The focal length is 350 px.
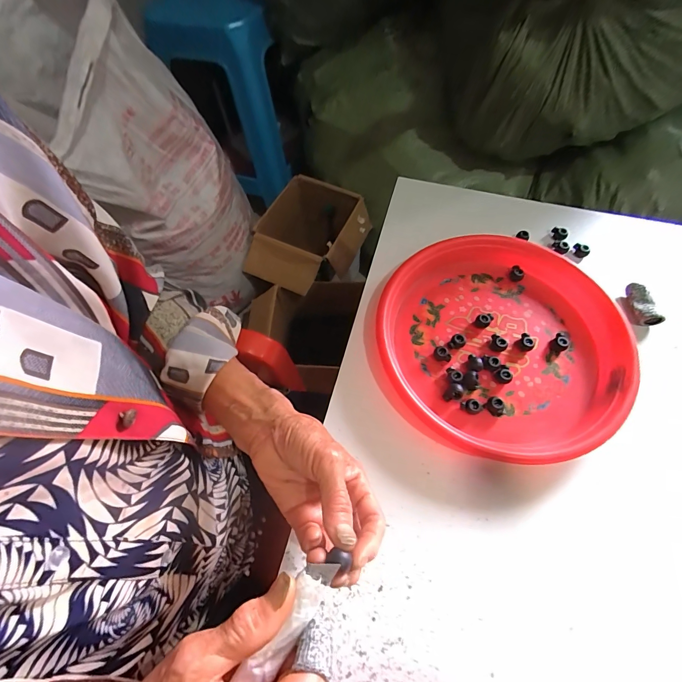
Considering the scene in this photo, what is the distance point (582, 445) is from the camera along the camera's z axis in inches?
12.13

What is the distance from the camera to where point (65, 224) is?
207mm

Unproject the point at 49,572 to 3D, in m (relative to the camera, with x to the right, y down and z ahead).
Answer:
(-0.161, 0.128, 0.191)

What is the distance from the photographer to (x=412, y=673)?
0.263 m

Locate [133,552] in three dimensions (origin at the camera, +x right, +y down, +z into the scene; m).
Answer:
(-0.147, 0.150, 0.245)

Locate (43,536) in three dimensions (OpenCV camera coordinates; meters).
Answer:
(-0.163, 0.107, 0.190)

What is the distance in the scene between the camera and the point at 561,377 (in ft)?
1.185

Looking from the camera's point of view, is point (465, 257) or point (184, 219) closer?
point (465, 257)

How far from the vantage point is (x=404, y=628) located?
0.275 meters

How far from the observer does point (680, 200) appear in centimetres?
60.1

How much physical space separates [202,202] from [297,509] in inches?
22.66

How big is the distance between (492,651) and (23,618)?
313mm

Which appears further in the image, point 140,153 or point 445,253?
point 140,153

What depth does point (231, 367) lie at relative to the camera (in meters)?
0.313

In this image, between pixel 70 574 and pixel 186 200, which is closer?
pixel 70 574

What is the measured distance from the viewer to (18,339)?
170 mm

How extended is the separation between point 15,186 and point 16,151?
0.019 meters

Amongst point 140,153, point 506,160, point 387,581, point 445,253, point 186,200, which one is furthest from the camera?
point 506,160

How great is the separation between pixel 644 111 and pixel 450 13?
0.366 m

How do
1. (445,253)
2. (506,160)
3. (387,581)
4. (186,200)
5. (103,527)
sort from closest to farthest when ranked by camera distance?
1. (103,527)
2. (387,581)
3. (445,253)
4. (186,200)
5. (506,160)

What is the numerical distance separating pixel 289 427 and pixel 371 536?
97 mm

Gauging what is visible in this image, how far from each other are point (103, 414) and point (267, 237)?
1.994 ft

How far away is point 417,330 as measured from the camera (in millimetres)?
389
